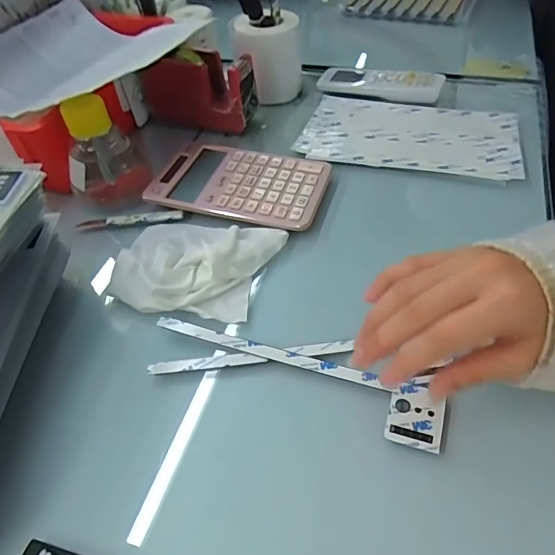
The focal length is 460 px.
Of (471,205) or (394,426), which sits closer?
(394,426)

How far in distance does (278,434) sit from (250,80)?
40.6cm

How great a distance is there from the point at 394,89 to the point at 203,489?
0.501 meters

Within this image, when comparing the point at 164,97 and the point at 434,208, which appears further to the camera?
the point at 164,97

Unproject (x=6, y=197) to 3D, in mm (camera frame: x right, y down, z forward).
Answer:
(-190, -56, 335)

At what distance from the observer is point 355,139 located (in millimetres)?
533

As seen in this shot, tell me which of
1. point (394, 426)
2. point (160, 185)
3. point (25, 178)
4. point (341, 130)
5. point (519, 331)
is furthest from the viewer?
point (341, 130)

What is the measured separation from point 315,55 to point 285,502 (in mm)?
1328

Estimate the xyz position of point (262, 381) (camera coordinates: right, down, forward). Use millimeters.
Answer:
(-11, 77, 344)

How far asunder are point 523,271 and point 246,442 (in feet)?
0.707

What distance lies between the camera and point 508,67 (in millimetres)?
602

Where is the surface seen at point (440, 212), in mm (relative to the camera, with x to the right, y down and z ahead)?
(182, -72, 509)

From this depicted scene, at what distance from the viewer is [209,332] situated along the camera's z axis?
0.368 m

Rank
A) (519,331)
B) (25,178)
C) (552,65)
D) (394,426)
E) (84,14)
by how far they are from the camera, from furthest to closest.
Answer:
(552,65)
(84,14)
(25,178)
(394,426)
(519,331)

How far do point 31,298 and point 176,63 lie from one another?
32.3 centimetres

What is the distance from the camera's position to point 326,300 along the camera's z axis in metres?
0.535

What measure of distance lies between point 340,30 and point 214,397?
1.252 metres

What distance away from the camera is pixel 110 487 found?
12.31 inches

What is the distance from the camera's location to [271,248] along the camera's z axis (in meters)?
0.420

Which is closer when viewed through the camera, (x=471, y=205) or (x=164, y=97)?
(x=471, y=205)

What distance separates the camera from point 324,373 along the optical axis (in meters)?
0.339

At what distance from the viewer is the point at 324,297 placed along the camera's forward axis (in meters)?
0.534

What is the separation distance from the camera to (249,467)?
1.067 ft
